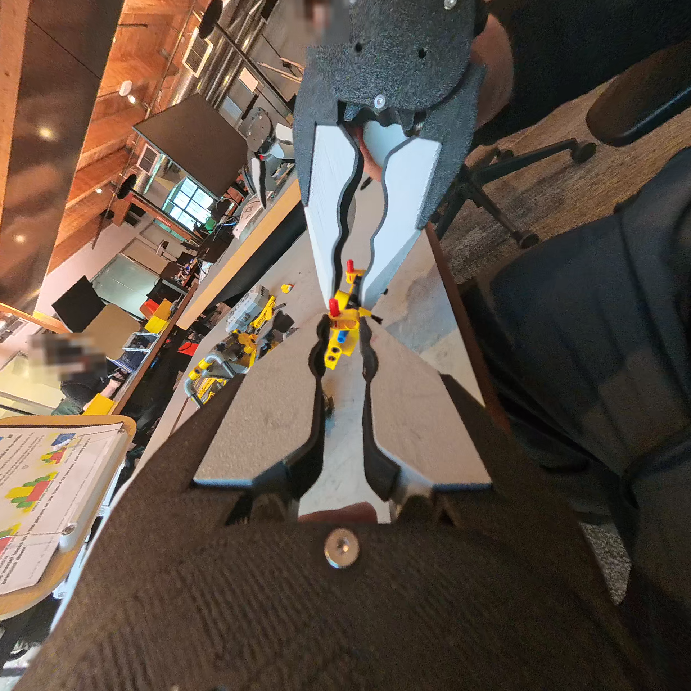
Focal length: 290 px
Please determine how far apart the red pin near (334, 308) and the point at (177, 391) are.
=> Measured point to point, the red pin near (334, 308) and the point at (177, 391) are 74.9 cm apart.
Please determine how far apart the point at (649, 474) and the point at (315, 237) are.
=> Measured point to point, the point at (649, 474) and the point at (315, 237) are 24.8 cm apart.
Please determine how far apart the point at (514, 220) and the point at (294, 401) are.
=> Measured point to point, the point at (514, 220) and the point at (294, 401) are 137.3 cm apart.
